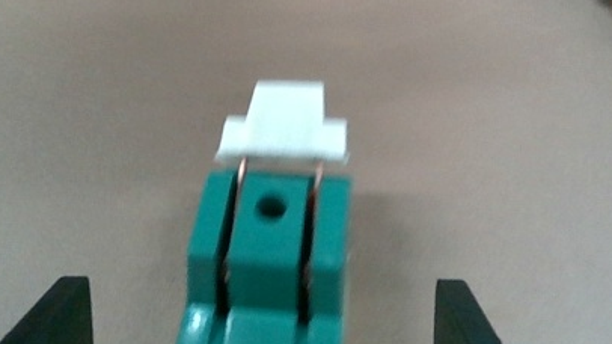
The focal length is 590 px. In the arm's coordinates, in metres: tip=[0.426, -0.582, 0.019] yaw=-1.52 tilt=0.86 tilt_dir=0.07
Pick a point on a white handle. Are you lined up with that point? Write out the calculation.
White handle: at (287, 129)
Where the gripper would land if it went straight down: (263, 312)
Offset right in the image ≈ 0.007 m
Offset up in the image ≈ 0.049 m
Image right, in the arm's axes = (cos(yaw), sin(yaw)) = (cos(-1.52), sin(-1.52)) = (0.051, -0.999)
Image up, in the arm's axes = (-sin(yaw), cos(yaw)) = (0.999, 0.051)
Move = offset right * image right + offset up * image up = 0.007 * (0.051, -0.999) + 0.049 * (0.999, 0.051) = (0.049, -0.004) m
Target = tip + move = (0.426, -0.582) + (0.049, -0.004) = (0.475, -0.586) m
Distance to move = sqrt(0.049^2 + (-0.004)^2) = 0.049 m
Lined up (within 0.02 m)? 0.049 >= 0.02, so no
